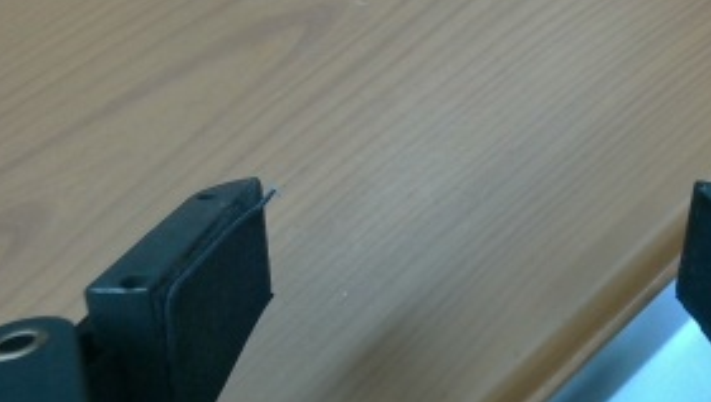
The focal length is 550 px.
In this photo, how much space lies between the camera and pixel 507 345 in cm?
12.0

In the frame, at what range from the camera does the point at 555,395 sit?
0.358 ft

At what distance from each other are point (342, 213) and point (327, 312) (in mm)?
25

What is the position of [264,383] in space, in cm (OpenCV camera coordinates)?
(-2.0, 4.2, 13.0)

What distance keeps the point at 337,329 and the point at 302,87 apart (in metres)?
0.071

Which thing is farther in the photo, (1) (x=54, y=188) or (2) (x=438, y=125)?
(1) (x=54, y=188)

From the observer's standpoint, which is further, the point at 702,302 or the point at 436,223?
the point at 436,223

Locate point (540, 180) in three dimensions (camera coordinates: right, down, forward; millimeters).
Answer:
(46, -5, 133)

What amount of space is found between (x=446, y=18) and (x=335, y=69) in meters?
0.036

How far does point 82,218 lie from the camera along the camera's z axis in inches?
6.34

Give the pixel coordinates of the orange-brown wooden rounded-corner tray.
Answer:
[390,72]

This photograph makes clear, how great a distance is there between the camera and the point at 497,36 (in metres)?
0.153

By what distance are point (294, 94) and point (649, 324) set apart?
0.111 meters

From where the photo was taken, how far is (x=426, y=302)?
128 millimetres

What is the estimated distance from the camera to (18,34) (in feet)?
0.654

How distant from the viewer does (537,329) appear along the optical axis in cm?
11.9

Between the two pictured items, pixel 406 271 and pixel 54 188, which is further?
pixel 54 188

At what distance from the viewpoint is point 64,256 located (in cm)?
15.7
